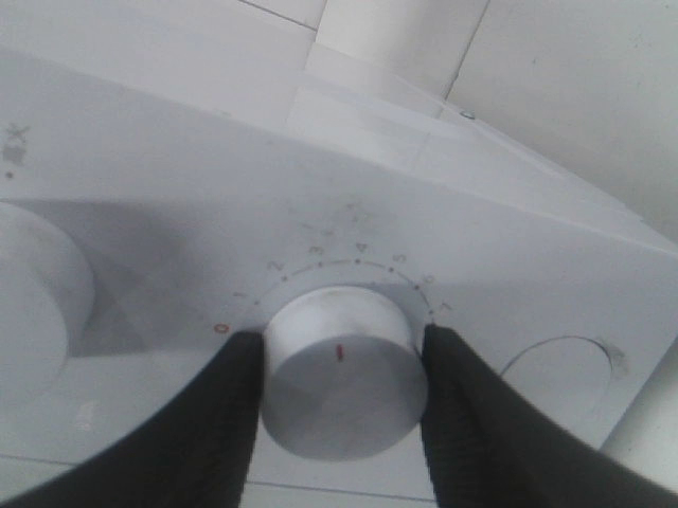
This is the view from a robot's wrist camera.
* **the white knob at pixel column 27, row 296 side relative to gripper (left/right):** left
